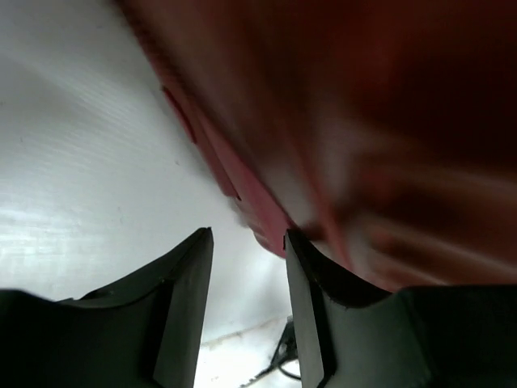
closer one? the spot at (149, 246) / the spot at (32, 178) The spot at (32, 178) is nearer.
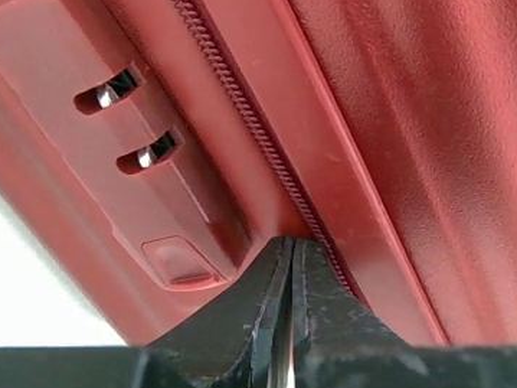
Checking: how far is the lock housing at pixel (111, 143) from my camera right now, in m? I'd estimate 0.128 m.
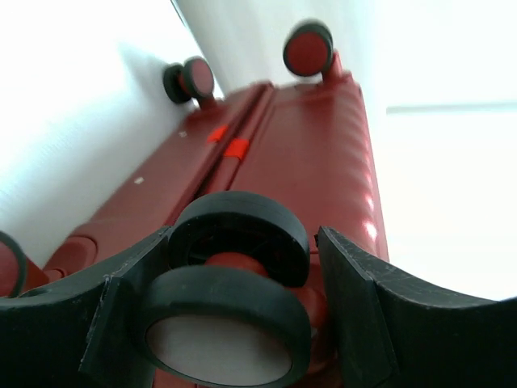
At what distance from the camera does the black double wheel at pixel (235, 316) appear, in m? Its depth is about 0.079 m.
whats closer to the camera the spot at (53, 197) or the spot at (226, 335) I'd say the spot at (226, 335).
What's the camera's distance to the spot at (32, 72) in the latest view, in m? Depth: 0.245 m.
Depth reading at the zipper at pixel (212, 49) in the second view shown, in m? I'd say 0.126 m.
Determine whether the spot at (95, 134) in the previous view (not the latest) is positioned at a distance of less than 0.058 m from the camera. No.
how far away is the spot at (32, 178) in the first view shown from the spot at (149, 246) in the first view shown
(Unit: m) 0.091 m
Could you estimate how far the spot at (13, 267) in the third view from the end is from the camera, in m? Close to 0.157 m.
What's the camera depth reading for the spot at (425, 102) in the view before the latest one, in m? I'd say 0.126 m.
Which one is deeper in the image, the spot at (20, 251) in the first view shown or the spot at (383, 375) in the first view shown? The farther one is the spot at (20, 251) in the first view shown.
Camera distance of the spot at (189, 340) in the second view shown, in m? Looks like 0.082 m.
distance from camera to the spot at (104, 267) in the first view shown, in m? Somewhere near 0.200 m.
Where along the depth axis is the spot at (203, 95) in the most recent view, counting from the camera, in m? Depth: 0.410 m.
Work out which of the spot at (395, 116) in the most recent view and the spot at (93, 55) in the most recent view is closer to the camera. The nearer one is the spot at (93, 55) in the most recent view.
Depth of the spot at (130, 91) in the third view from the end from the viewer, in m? I'd say 0.176 m.
